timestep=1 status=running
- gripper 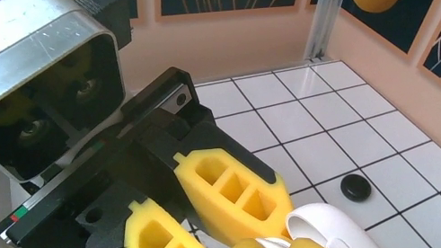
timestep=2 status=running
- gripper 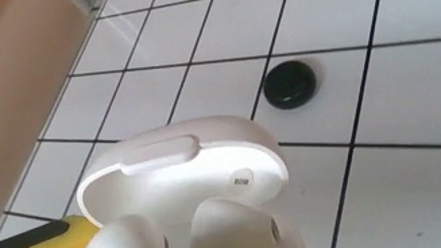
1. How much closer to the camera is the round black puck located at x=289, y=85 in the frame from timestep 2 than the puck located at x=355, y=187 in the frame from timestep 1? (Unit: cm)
7.7 cm
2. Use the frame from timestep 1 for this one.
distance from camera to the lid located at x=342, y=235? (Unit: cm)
~10.5 cm
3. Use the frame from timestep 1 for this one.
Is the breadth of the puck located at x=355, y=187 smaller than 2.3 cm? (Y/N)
N
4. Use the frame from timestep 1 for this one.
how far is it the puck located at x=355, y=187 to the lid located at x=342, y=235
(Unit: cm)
~47.1 cm
